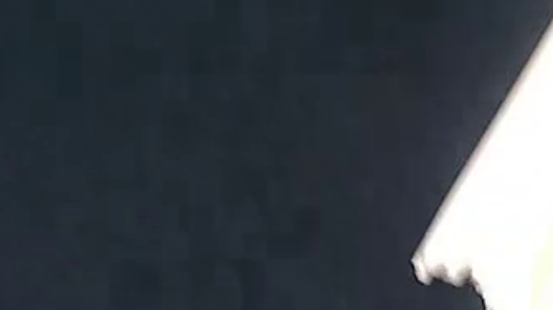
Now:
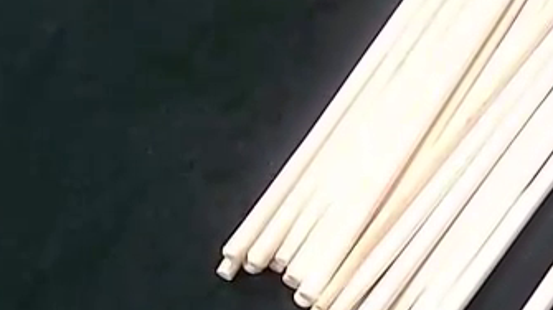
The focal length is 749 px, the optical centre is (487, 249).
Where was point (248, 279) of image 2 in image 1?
[440, 278]
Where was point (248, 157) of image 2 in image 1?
[435, 143]
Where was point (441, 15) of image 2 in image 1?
out of view
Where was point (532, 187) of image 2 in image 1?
out of view
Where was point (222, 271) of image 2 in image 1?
[417, 269]
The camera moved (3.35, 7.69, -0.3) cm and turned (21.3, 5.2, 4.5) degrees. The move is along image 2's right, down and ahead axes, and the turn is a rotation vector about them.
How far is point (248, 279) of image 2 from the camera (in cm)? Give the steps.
Same point in image 1: (440, 278)
Lens distortion: small
Without the rotation = (440, 278) rotated by (-21.3, -5.2, -4.5) degrees = (377, 584)
Parallax in y = 584 - 279 = 305 px
Pixels from centre = 584 - 249 = 335 px
Depth = (focal length × move down - pixels from centre × move ahead) / parallax = (749 × 7.69 - 335 × (-0.3)) / 305 = (5759.81 - (-100.5)) / 305 = 5860.31 / 305 = 19.2 cm
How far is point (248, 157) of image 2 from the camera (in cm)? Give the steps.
Same point in image 1: (435, 143)
Lens distortion: small
Without the rotation = (435, 143) rotated by (-21.3, -5.2, -4.5) degrees = (367, 433)
Parallax in y = 433 - 157 = 276 px
Pixels from centre = 433 - 249 = 184 px
Depth = (focal length × move down - pixels from centre × move ahead) / parallax = (749 × 7.69 - 184 × (-0.3)) / 276 = (5759.81 - (-55.2)) / 276 = 5815.01 / 276 = 21.1 cm
